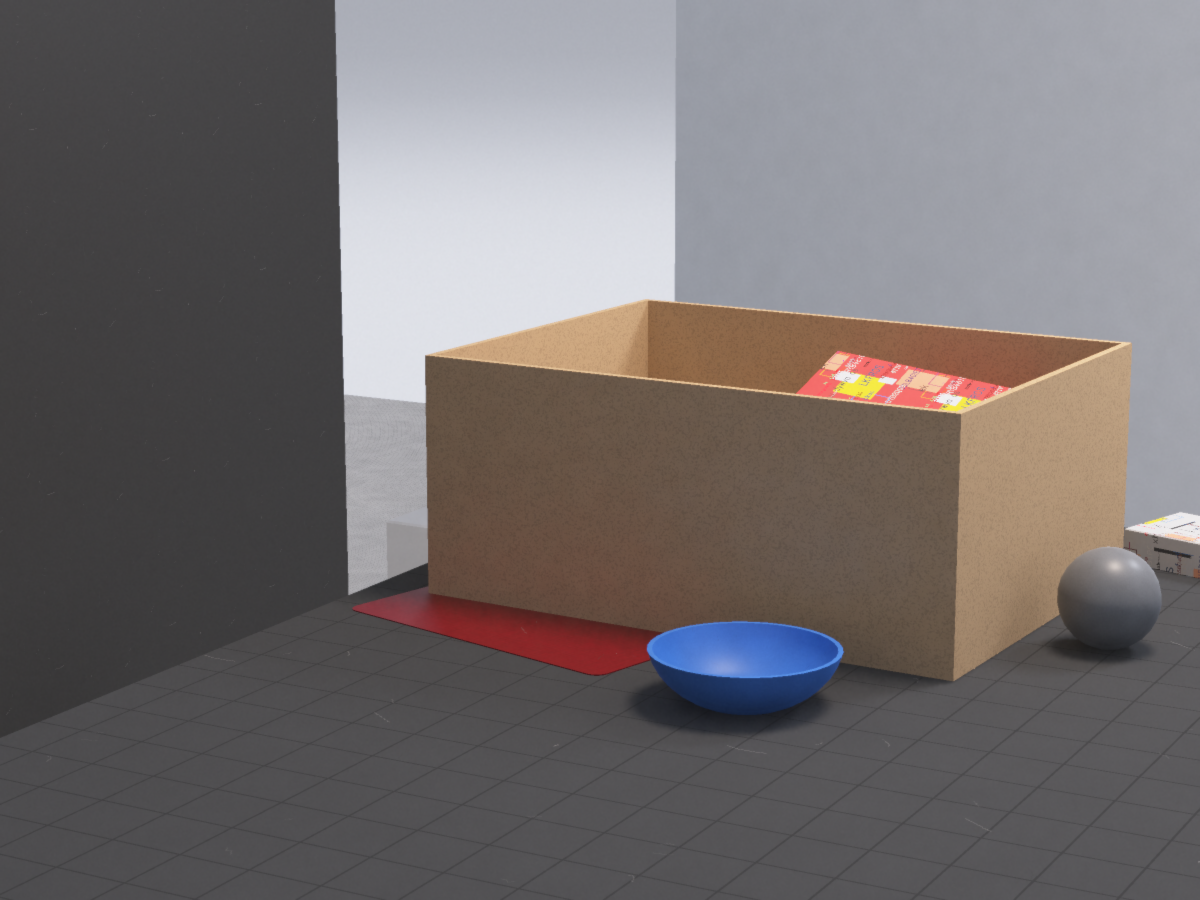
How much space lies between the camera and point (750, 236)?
6.769m

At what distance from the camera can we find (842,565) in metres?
1.594

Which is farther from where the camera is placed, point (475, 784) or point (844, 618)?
point (844, 618)

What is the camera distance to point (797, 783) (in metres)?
1.387

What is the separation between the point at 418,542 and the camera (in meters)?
4.901

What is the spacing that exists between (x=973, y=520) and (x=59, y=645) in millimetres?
800

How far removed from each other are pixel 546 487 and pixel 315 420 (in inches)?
24.44

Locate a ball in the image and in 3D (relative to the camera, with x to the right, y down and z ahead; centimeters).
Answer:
(1109,598), at (32.4, 9.5, 160.2)

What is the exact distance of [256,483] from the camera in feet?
7.255

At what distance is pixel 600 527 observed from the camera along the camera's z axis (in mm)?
1686

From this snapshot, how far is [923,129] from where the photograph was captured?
19.919 feet

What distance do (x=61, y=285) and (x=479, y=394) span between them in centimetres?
42.5

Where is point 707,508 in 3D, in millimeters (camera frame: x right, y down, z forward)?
(70, 38, 1639)

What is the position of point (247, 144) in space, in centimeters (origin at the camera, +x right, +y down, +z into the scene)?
(-30.1, -26.1, 215.1)

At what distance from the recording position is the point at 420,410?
725.0 cm

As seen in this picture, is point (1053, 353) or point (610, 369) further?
point (610, 369)

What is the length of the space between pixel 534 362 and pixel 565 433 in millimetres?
171

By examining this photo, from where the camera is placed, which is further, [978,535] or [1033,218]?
[1033,218]
